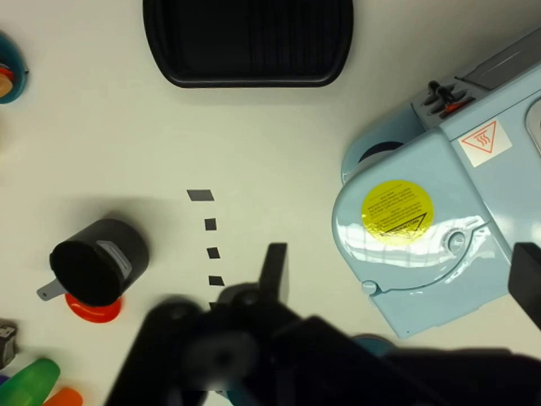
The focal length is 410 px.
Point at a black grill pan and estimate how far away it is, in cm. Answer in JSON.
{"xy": [247, 75], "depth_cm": 52.9}
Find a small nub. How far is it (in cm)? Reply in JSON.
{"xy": [369, 287], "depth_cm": 40.7}
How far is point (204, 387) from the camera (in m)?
0.114
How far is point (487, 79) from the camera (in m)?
0.386
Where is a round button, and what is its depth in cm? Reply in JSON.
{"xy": [456, 242], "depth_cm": 37.6}
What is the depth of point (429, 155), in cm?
35.3
